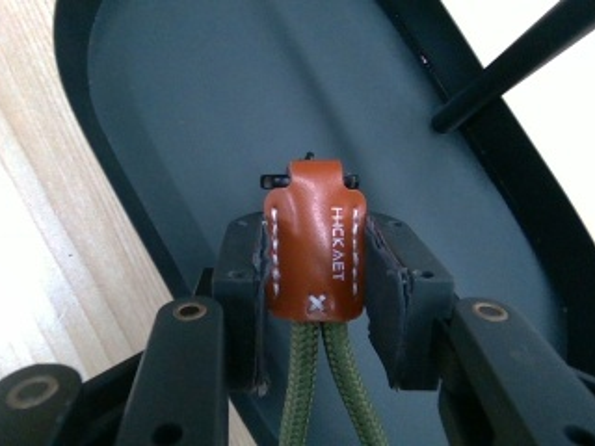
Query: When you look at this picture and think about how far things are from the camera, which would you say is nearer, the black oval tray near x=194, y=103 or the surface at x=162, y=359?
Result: The surface at x=162, y=359.
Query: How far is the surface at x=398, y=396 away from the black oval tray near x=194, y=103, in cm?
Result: Roughly 16.2 centimetres.
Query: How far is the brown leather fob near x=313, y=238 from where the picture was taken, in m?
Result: Roughly 0.092 metres.
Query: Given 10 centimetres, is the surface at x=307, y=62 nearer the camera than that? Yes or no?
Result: No.
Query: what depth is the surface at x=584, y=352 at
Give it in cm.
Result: Roughly 18.0 centimetres.
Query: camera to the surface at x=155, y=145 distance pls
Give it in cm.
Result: Roughly 18.4 centimetres.
